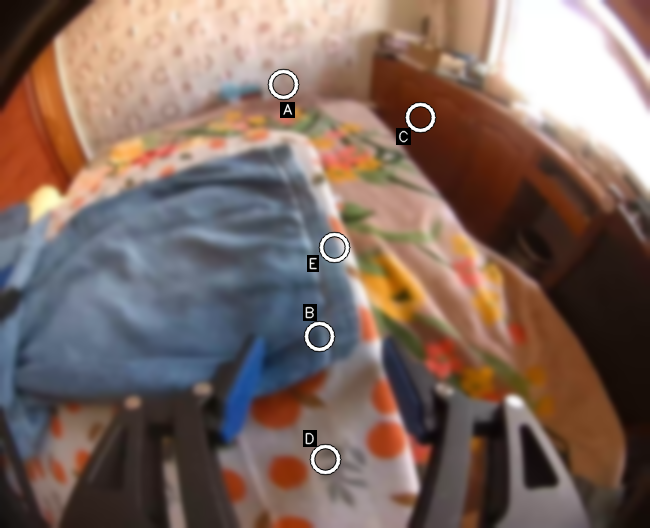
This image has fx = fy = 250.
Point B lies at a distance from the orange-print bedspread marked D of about 3.1 inches.
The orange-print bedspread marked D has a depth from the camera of 4.7 inches.
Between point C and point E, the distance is 55.2 inches.
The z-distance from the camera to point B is 6.1 inches.
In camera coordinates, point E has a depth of 7.7 inches.
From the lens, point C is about 44.9 inches away.
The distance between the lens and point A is 53.5 inches.
